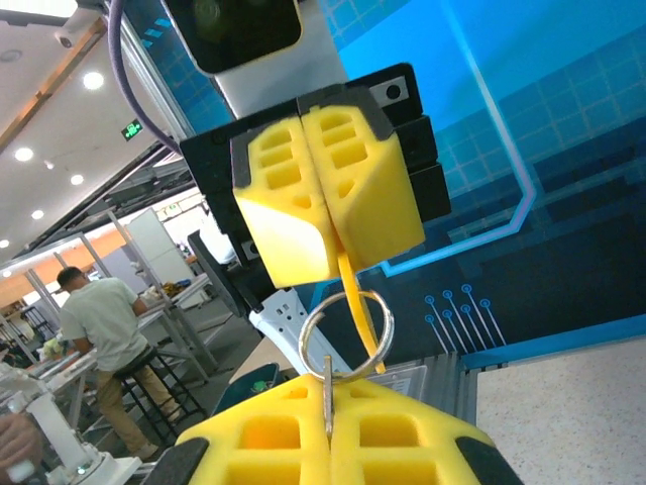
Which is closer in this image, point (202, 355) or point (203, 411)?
point (203, 411)

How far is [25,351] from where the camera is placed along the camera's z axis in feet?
15.188

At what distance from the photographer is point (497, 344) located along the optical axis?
0.745 m

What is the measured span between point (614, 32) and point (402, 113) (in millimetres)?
539

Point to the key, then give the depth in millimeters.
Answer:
[328,399], 75 millimeters

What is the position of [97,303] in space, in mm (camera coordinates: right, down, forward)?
(-1582, 397, 2733)

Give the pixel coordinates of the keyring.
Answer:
[350, 328]

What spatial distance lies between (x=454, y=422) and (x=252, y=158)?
94 millimetres

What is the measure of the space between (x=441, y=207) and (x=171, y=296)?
13.453 ft

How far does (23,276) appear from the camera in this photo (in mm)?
4600

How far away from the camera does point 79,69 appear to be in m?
3.479

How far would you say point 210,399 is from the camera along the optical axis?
3.159 meters

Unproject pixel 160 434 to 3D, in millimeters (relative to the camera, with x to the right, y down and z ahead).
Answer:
(-1245, 1434, 2985)

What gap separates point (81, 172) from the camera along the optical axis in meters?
4.224

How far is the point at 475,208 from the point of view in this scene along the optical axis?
66.1cm

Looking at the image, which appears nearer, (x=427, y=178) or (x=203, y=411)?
(x=427, y=178)

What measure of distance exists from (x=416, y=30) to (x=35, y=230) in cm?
536.7

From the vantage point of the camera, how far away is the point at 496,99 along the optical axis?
589mm

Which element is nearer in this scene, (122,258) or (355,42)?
(355,42)
